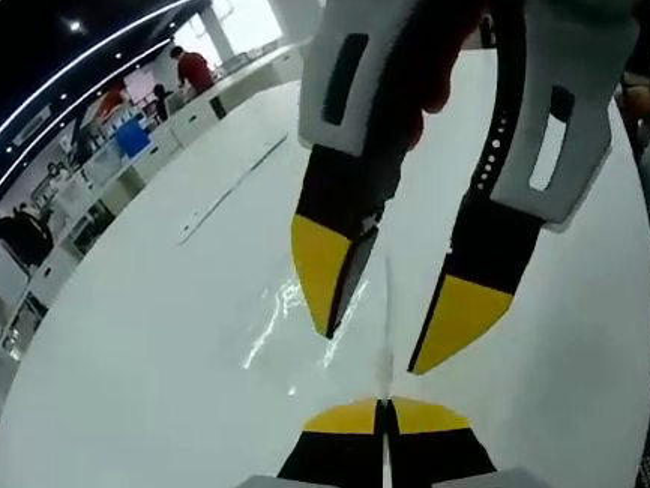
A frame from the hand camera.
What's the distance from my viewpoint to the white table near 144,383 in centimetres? Close to 30.6cm.
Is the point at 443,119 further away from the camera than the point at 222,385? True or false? true
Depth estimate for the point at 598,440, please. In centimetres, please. About 10.5cm from the camera.
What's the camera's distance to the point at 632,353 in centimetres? Roughly 12.3cm.
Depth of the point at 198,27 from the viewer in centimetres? Approximately 519.6cm.
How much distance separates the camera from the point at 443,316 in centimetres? It's about 11.7cm away.
